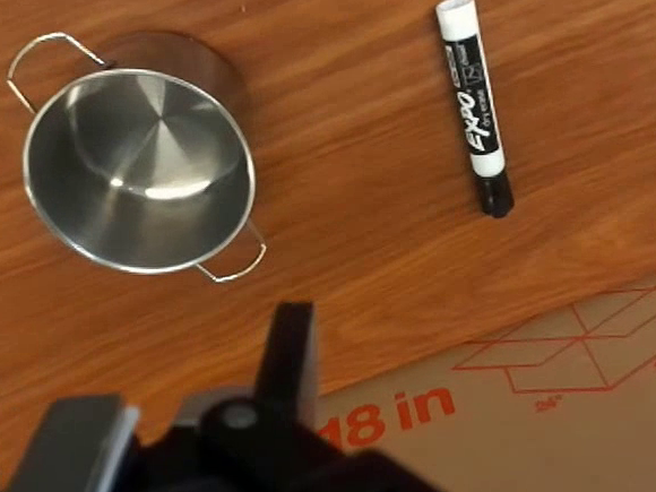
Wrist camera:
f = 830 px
- For this photo, is the marker at (x=475, y=94) or the surface at (x=169, y=286) closer to the camera?
A. the surface at (x=169, y=286)
B. the marker at (x=475, y=94)
- B
- Find the depth of the pot at (x=145, y=173).
A. 91.7 centimeters
B. 20.7 centimeters
C. 43.5 centimeters
- C
- In three-dimensional space, how far apart are the marker at (x=475, y=94) and the surface at (x=281, y=122)?
A. 4.7 centimeters
B. 44.6 centimeters
C. 21.1 centimeters
D. 10.0 centimeters
- D
- Could you estimate how far the surface at (x=559, y=436) is from the camera?
A. 43.8 centimeters
B. 82.6 centimeters
- A
- How far is the surface at (x=618, y=78) away from the pot at (x=145, y=173)?
A. 43.5 centimeters
B. 25.2 centimeters
- B
- What distance is the surface at (x=281, y=122) from the camera at?
A. 91.7 centimeters
B. 42.8 centimeters
- B
- How far back from the lens is the surface at (x=274, y=110)?
A. 42.4 centimeters
B. 63.8 centimeters
- A
